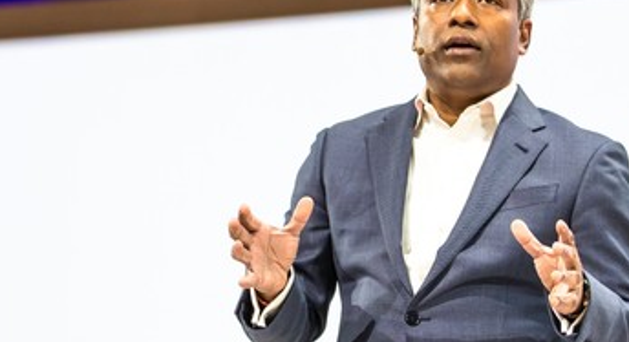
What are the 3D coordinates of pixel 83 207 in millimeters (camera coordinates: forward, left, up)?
(13109, 775, -123)

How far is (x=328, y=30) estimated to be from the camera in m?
12.6

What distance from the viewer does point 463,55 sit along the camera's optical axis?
17.7ft

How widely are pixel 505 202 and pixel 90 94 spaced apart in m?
7.95

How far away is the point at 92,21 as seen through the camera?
13819 mm

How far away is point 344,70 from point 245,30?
1.82 ft

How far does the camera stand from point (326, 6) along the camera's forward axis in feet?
43.2

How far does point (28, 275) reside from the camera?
1315 cm

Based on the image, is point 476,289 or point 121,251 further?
point 121,251

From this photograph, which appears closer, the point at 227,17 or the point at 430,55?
the point at 430,55

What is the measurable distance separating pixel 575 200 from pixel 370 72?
698 centimetres

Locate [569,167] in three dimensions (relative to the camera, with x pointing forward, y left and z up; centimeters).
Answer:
(547, -36, 1)

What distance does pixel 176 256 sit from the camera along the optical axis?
41.7ft

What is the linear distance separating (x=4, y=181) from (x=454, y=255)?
8.13 metres

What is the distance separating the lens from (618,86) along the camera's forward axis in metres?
11.8

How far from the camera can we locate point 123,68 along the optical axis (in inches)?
521

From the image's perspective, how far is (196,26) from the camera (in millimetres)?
13061

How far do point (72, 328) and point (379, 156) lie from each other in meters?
7.48

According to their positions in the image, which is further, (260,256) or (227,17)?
(227,17)

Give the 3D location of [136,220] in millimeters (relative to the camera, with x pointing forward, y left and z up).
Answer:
(12902, 588, -163)

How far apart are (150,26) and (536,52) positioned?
1.92 metres
